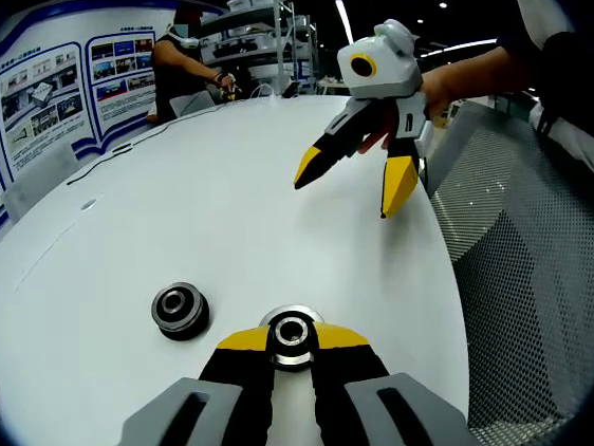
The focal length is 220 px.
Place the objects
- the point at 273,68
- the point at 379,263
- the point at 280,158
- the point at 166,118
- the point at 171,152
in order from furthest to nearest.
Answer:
the point at 273,68 → the point at 166,118 → the point at 171,152 → the point at 280,158 → the point at 379,263

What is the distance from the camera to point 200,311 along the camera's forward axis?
13.4 centimetres

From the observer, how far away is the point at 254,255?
0.651 feet

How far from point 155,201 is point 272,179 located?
0.600 feet

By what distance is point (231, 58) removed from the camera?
5.986ft

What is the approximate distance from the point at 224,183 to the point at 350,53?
0.244 metres

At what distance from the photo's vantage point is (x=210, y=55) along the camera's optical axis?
187.7 centimetres

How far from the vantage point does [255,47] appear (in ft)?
5.845

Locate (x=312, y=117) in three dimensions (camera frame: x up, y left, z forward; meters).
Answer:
(0.345, -0.053, 0.678)

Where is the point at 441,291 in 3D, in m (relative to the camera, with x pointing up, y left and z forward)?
(-0.056, -0.121, 0.152)

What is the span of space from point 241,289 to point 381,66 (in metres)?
0.229

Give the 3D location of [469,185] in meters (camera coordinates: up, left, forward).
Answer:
(0.052, -0.242, 0.241)

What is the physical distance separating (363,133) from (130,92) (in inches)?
97.91

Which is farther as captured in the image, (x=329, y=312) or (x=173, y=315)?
(x=329, y=312)

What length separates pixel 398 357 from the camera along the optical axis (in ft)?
0.378

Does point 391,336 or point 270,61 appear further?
point 270,61

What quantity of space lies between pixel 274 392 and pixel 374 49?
0.269 meters

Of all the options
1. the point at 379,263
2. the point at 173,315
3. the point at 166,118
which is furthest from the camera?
the point at 166,118

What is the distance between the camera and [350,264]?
0.184m

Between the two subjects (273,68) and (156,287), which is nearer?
(156,287)

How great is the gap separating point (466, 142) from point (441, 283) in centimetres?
23.6

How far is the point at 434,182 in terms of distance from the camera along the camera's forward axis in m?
0.311

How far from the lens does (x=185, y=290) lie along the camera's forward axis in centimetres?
14.4
